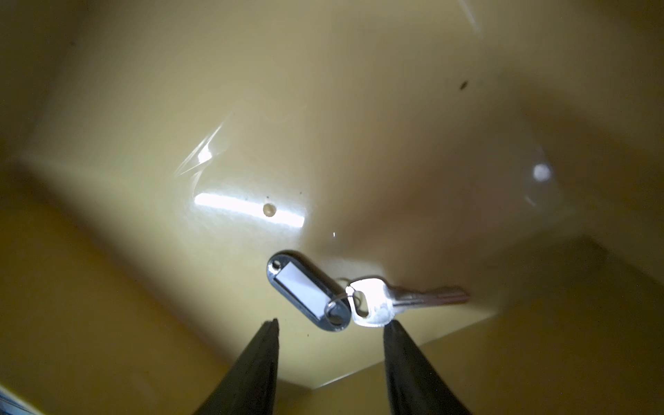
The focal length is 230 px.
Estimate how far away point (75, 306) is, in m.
0.11
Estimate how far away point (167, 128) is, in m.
0.10
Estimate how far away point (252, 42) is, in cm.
8.2
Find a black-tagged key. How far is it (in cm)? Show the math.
Pixel: (296, 277)
Edge pixels: (272, 256), (348, 323)
Size in the image = √((348 - 272)² + (323 - 256)²) = 101 px
Physical size ≈ 5.0 cm
Depth = focal length · physical size / size in the image = 230 · 5.0 / 101 = 11.4 cm
